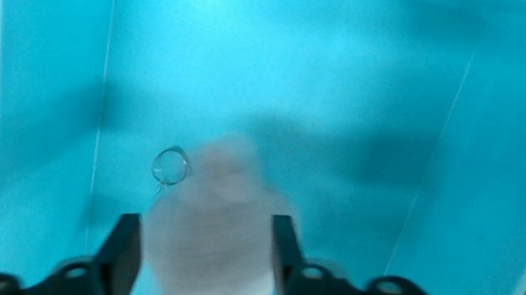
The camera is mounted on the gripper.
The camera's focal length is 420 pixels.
The sideways correction needed to align the end effector with the blue container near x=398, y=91 is 113 mm to the right.
Pointing the TCP at the blue container means moving it in the image up.
The forward offset of the blue container from the gripper's fingertips along the approach axis is 98 mm.
